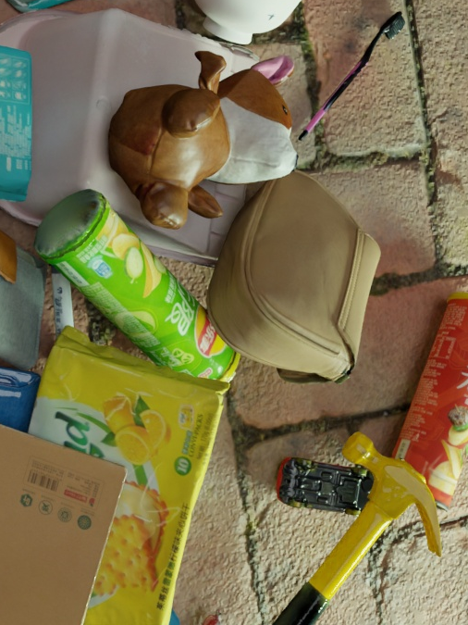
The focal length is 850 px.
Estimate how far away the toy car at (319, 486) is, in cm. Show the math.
Opposite edges: (276, 476), (371, 489)
Physical size: about 9.5 cm
Size in the image = sqrt((371 - 276)^2 + (489 - 476)^2) = 96 px
Depth = focal length * physical size / size in the image = 850 * 9.5 / 96 = 84.1 cm
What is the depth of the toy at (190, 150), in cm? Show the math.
Opposite edges: (108, 154), (297, 155)
Physical size: about 16.1 cm
Size in the image = sqrt((297 - 108)^2 + (155 - 154)^2) = 189 px
Depth = focal length * physical size / size in the image = 850 * 16.1 / 189 = 72.4 cm
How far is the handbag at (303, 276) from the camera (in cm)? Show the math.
Opposite edges: (315, 180), (256, 362)
Physical size: about 17.7 cm
Size in the image = sqrt((315 - 256)^2 + (362 - 180)^2) = 191 px
Depth = focal length * physical size / size in the image = 850 * 17.7 / 191 = 78.8 cm
